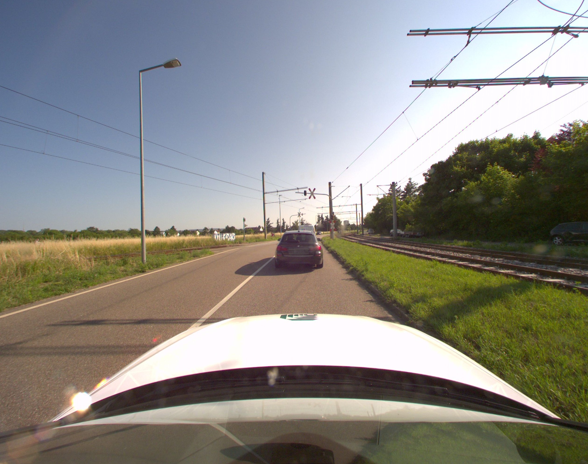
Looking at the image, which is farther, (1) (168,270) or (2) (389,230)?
(2) (389,230)

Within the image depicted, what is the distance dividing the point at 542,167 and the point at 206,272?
28.6 m

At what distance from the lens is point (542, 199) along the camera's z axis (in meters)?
16.9

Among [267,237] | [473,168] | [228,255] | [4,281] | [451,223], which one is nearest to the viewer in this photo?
[4,281]

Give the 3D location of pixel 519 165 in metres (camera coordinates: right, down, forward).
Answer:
(24.80, -7.29, 24.72)

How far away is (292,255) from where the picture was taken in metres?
7.97

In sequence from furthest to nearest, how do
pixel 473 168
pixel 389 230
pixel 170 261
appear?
pixel 389 230
pixel 473 168
pixel 170 261

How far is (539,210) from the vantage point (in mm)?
17696

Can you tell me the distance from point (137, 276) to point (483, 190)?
27.3m

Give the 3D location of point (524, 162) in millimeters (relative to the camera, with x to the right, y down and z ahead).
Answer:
(25615, -7667, 24928)

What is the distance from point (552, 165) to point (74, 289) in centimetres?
2664

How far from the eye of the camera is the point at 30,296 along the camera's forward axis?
516 cm

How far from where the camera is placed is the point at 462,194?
23.0m

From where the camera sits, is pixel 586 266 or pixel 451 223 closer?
pixel 586 266

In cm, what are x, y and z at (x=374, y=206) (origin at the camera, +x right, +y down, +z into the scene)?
(2199, -695, 6225)

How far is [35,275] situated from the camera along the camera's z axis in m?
6.44

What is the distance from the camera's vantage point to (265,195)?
3596 cm

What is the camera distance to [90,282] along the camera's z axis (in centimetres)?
645

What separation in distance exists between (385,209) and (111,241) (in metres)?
54.4

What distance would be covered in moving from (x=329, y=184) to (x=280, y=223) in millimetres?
18548

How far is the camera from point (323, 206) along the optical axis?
5776 cm

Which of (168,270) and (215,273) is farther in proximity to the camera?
(168,270)

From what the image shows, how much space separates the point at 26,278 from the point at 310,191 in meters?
22.3
